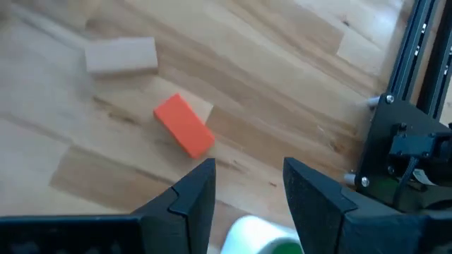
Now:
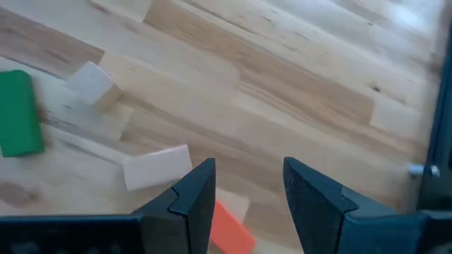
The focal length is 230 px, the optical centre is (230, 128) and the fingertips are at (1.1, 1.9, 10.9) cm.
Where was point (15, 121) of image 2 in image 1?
out of view
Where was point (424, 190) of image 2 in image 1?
[376, 118]
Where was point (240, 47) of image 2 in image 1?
out of view
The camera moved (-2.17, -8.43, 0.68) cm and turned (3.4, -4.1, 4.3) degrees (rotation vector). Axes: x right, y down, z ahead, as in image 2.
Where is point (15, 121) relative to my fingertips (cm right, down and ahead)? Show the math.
Same point in image 1: out of view, so can't triangulate
Depth ≈ 19.5 cm
Right of the camera ≈ -18.5 cm
Down from the camera ≈ -0.6 cm
Offset = (right, down, depth) - fingertips = (-18.5, -0.6, 19.5) - (1.1, 1.9, 10.9) = (-19.6, -2.5, 8.6) cm
Between the fingers? no
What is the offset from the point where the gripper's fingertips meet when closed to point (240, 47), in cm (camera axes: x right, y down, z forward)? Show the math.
Same point in image 1: out of view, so can't triangulate
Depth ≈ 26.4 cm
Right of the camera = (x - centre x) * depth / focal length = (240 - 230) * 26.4 / 230 = 1.1 cm
Down from the camera = (y - centre y) * depth / focal length = (47 - 128) * 26.4 / 230 = -9.3 cm
Offset = (right, down, depth) - fingertips = (1.1, -9.3, 26.4) - (1.1, 1.9, 10.9) = (0.0, -11.2, 15.5) cm
Between the fingers? no
